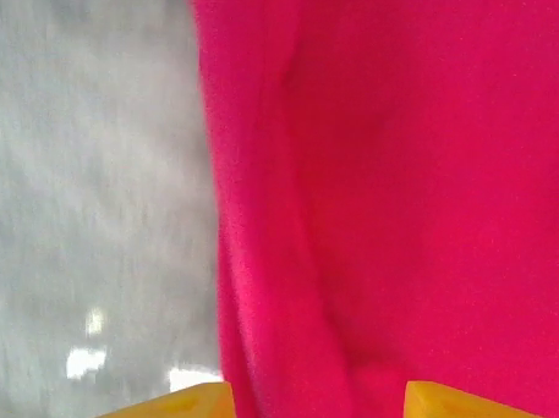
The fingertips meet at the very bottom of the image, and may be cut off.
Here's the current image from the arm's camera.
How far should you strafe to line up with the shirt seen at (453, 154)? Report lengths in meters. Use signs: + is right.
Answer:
+0.053
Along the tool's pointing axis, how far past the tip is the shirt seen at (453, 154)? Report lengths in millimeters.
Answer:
114
